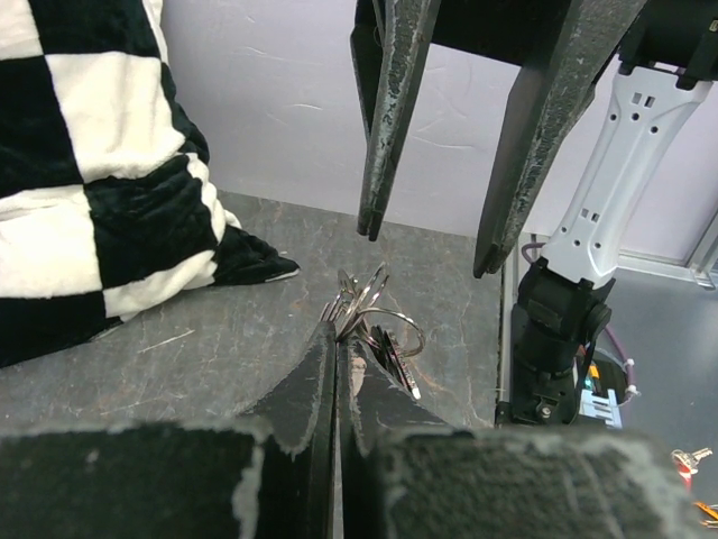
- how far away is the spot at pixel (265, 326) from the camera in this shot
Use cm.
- 61.1 centimetres.
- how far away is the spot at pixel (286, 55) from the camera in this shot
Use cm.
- 76.4 centimetres.
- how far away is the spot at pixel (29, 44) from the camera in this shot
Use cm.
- 48.8 centimetres.
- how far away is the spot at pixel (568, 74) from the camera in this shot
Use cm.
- 10.1 centimetres.
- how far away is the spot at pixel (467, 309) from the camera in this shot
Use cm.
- 66.9 centimetres.
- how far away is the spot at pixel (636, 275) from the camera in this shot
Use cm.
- 76.0 centimetres.
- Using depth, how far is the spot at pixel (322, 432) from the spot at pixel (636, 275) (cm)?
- 81.2 centimetres.
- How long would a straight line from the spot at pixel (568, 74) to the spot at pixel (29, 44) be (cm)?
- 57.9 centimetres.
